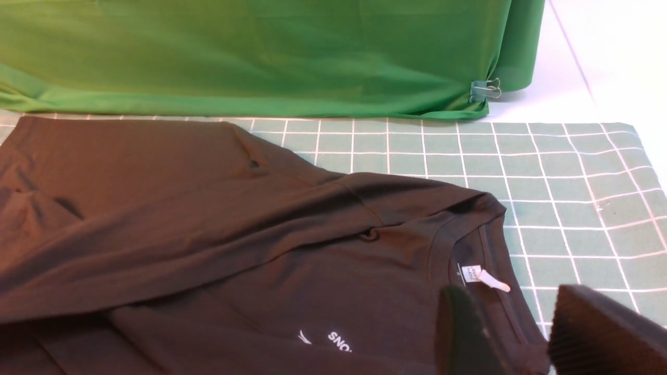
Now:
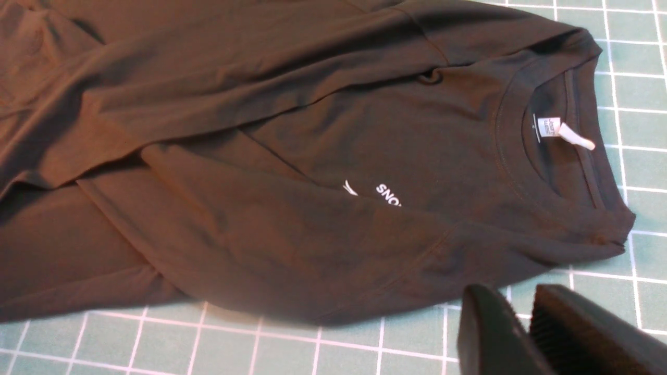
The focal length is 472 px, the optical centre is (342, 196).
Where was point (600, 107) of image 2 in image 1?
[512, 255]
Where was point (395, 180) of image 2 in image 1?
[344, 327]
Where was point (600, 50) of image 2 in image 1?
[505, 208]
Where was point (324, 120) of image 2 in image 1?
[280, 276]
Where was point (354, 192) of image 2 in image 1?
[308, 341]
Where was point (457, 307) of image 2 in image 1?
out of view
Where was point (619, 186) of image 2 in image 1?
[537, 322]
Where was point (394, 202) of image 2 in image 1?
[345, 348]
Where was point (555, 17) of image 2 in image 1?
[466, 184]
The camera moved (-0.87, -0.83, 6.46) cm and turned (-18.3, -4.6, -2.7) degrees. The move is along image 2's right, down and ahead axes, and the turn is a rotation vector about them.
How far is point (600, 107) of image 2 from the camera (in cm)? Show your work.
Same point in image 1: (512, 255)
Lens distortion: small
Without the rotation = (512, 255) rotated by (18.3, 4.6, 2.7) degrees = (559, 111)
Shift in x = 559 − 600 = -41 px
Pixels from centre = 559 − 342 = 217 px
Depth = (focal length × move right − pixels from centre × move ahead) ÷ shift = (472 × (-0.87) − 217 × 6.46) ÷ (-41) = (-410.64 − 1401.82) ÷ (-41) = -1812.46 ÷ (-41) = 44.2 cm
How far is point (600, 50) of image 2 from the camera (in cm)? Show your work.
Same point in image 1: (505, 208)
Lens distortion: small
Without the rotation = (505, 208) rotated by (18.3, 4.6, 2.7) degrees = (560, 60)
Shift in x = 560 − 600 = -40 px
Pixels from centre = 560 − 342 = 218 px
Depth = (focal length × move right − pixels from centre × move ahead) ÷ shift = (472 × (-0.87) − 218 × 6.46) ÷ (-40) = (-410.64 − 1408.28) ÷ (-40) = -1818.92 ÷ (-40) = 45.5 cm
